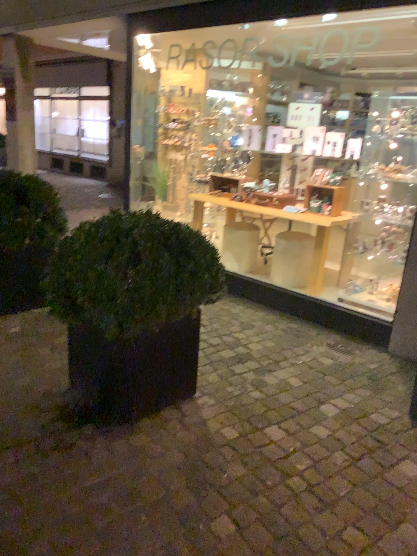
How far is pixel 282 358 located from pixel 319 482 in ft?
3.61

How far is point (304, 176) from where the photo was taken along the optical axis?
4543mm

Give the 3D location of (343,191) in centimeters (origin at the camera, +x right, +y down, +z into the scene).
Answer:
(121, -72, 410)

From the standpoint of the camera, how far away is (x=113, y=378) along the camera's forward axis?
7.23ft

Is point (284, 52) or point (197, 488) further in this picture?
point (284, 52)

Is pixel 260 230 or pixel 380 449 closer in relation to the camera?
pixel 380 449

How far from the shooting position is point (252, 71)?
146 inches

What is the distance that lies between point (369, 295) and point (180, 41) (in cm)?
282

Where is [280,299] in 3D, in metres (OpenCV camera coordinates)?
(0.60, 0.23, 3.79)

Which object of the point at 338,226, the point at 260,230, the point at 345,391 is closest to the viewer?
the point at 345,391

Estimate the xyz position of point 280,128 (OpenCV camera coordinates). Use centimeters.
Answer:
(74, -146, 466)

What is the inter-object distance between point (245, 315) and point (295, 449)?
1.59 meters

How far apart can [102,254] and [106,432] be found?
0.83m

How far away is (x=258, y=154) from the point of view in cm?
488

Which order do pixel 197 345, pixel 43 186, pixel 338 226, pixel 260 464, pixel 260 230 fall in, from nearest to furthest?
pixel 260 464, pixel 197 345, pixel 43 186, pixel 338 226, pixel 260 230

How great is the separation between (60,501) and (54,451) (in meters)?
0.29

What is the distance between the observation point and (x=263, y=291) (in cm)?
392

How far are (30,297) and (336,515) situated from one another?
2.61 metres

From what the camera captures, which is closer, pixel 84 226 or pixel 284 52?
pixel 84 226

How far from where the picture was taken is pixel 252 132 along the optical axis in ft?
15.5

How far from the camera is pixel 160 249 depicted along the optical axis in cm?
200

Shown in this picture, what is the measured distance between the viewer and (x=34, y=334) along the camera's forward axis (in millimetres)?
3041

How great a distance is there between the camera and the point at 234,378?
105 inches
